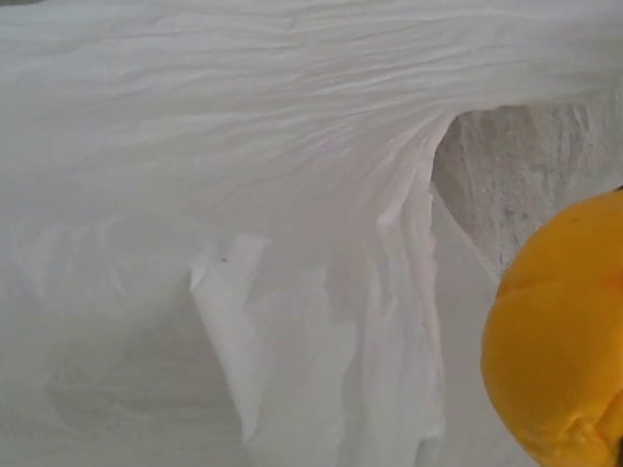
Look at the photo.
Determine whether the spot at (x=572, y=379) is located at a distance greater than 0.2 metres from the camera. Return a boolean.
false
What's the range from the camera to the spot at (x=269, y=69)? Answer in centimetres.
26.3 centimetres
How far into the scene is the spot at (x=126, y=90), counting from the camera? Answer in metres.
0.255 metres
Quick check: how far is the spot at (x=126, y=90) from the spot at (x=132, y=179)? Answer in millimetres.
39 millimetres
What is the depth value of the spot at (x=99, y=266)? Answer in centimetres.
25.1 centimetres
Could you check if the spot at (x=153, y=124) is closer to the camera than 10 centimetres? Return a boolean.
false
